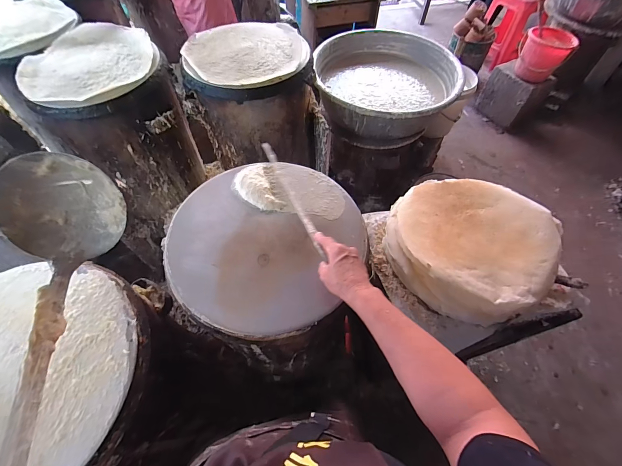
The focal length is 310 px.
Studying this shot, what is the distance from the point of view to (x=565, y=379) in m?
1.277

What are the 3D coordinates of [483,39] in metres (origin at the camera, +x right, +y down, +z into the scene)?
(1.155, -1.299, 2.058)

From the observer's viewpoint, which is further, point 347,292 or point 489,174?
point 489,174

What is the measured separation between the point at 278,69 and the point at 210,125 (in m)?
0.279

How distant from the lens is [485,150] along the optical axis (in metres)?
2.017

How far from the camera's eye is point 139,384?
474 millimetres

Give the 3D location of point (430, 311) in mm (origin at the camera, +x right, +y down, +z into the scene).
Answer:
(279, 183, 719)

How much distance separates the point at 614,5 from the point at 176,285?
7.839 feet

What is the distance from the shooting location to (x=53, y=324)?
236 mm

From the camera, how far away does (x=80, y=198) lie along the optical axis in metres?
0.277

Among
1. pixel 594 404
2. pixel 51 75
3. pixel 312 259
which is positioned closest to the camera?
pixel 312 259

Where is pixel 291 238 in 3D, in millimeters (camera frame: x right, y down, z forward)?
(-36, 10, 580)

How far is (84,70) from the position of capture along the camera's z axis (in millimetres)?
865

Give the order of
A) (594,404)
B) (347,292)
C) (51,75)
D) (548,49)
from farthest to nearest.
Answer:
1. (548,49)
2. (594,404)
3. (51,75)
4. (347,292)

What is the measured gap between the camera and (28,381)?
0.214 m

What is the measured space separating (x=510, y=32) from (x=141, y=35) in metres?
2.443

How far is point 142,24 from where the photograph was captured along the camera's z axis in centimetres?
161.5

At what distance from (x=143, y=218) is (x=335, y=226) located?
0.921 m

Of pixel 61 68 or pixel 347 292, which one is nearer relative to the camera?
pixel 347 292

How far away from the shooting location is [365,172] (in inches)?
54.88

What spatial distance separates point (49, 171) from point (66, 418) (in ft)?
1.248

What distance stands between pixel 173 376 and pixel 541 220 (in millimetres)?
889

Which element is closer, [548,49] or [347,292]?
[347,292]
